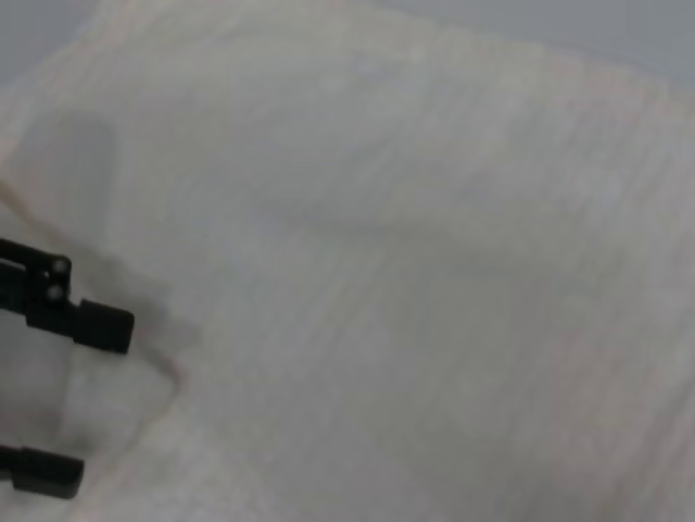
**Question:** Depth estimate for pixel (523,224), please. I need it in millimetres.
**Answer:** Roughly 236 mm.

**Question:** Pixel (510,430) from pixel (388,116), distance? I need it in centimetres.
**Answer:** Roughly 13.6 cm.

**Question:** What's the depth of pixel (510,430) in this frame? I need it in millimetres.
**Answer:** It's roughly 203 mm from the lens.

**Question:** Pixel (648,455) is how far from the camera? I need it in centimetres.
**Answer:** Around 19.1 cm.

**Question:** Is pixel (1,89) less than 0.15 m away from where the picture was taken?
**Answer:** no

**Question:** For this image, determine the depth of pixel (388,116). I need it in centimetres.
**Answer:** Maybe 27.3 cm.

